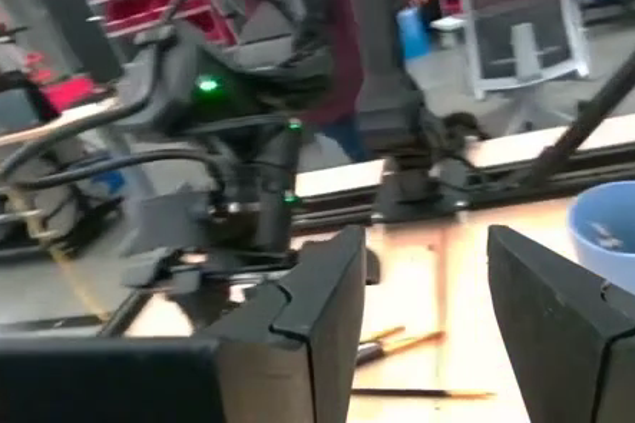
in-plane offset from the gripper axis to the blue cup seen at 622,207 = 17.4 cm to the right and 9.7 cm down
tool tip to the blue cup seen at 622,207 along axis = 23.5 cm
